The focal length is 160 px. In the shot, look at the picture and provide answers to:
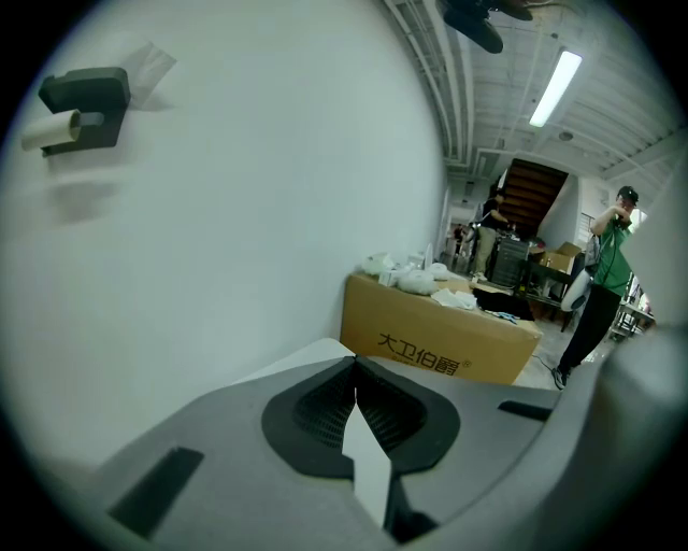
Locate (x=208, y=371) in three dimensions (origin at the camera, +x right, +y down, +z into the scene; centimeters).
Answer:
(-37.5, 25.8, 31.8)

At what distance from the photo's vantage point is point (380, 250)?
97.4 cm

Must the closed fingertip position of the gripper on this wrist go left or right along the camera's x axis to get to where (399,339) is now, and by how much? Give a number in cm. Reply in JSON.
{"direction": "right", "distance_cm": 20.3}

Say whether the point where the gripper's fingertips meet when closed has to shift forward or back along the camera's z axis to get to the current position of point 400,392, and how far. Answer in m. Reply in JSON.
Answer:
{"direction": "back", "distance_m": 0.046}

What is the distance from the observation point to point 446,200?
3375 millimetres

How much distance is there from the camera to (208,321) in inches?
12.27

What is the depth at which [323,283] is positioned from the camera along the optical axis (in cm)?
62.8

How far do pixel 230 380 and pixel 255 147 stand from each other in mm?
636

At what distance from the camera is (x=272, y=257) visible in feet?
1.396

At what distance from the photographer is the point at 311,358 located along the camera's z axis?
43.5cm

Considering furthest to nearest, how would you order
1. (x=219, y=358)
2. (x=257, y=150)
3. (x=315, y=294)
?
(x=315, y=294) → (x=219, y=358) → (x=257, y=150)

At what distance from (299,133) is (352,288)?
61.0 centimetres

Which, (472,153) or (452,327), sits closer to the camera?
(452,327)

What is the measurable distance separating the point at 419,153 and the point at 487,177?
3.273 meters

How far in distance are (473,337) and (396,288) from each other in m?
0.332

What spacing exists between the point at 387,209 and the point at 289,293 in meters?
0.751

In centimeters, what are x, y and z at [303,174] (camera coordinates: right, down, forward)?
(-12.9, -29.6, 42.4)

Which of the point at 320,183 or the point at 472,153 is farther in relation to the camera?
the point at 472,153

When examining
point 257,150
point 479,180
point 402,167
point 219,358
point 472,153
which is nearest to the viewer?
point 257,150

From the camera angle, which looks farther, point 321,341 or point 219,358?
point 321,341

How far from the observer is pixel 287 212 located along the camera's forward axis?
0.423 m

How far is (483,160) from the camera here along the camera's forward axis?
2186 mm

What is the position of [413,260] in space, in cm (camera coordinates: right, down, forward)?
(50.2, -11.3, 119.3)

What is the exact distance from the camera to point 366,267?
0.785 meters

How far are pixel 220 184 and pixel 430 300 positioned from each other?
0.691m

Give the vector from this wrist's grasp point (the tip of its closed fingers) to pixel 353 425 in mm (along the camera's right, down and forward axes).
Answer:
(3, 264, 162)

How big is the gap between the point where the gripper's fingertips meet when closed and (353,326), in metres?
0.680
